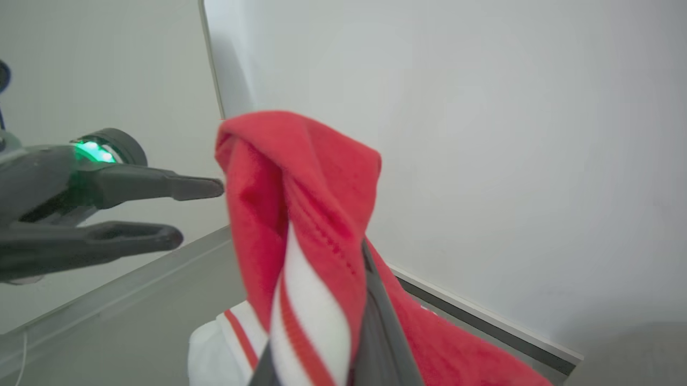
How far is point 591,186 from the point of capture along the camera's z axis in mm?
358

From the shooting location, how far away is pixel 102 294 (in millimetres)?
580

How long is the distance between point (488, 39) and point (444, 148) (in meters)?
0.171

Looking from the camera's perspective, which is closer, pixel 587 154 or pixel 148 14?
pixel 587 154

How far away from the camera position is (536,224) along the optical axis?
422mm

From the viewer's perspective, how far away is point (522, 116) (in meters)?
0.381

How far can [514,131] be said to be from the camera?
39.6 cm

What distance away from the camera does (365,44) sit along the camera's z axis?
480 millimetres

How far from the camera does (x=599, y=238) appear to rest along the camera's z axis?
37.2 cm

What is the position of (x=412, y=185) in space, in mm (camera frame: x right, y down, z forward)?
(141, -56, 534)

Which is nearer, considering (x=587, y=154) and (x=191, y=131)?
(x=587, y=154)

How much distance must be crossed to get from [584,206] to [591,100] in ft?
0.488

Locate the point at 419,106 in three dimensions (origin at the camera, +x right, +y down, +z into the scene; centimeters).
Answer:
(13.6, -19.1, 46.5)

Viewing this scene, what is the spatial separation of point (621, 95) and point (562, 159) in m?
0.100

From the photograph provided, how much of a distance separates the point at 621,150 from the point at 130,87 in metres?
0.833

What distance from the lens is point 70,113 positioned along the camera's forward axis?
44.0 cm

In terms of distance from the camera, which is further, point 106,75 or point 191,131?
point 191,131

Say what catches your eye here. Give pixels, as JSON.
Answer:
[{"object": "clothing", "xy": [300, 182]}]
